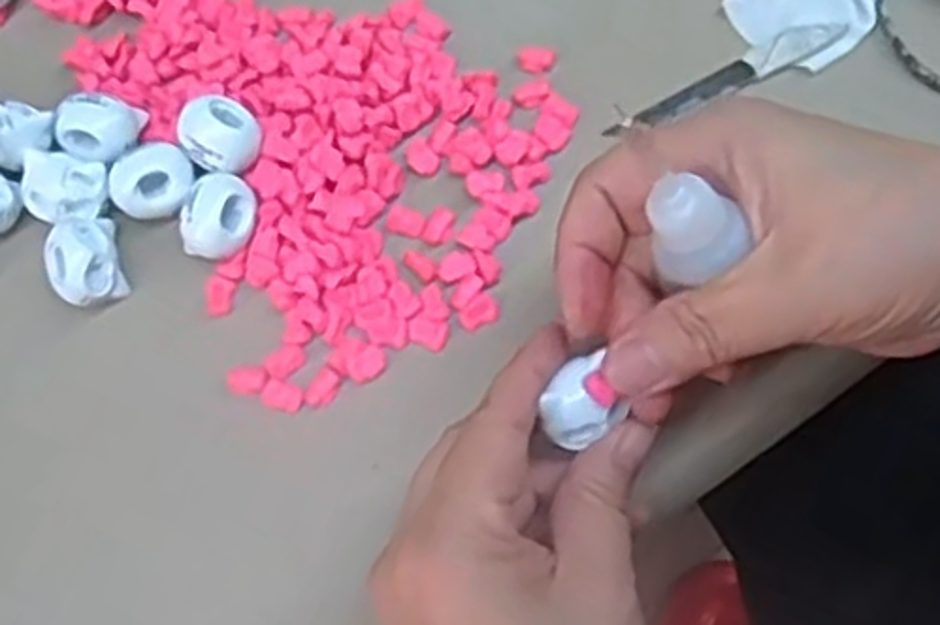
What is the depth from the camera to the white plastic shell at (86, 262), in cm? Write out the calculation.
Edge pixels: (72, 216), (95, 308)
Real size parallel to the image plane: about 2.9 cm
Size in pixels = sqrt((95 - 72)^2 + (308 - 216)^2) = 95 px
Focal length: about 1140 px
Distance = focal length * real size / size in pixels = 1140 * 2.9 / 95 = 34.8 cm
